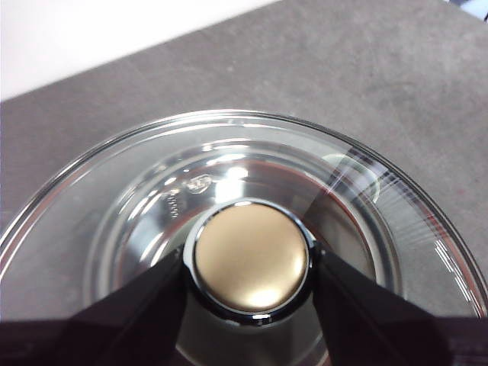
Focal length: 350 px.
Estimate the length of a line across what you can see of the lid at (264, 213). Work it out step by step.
Physical size: about 21.4 cm
Edges: (18, 216), (441, 212)
Size in pixels = sqrt((441 - 18)^2 + (216 - 212)^2) = 423 px
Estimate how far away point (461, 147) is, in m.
0.541
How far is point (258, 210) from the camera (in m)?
0.119
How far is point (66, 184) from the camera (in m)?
0.182
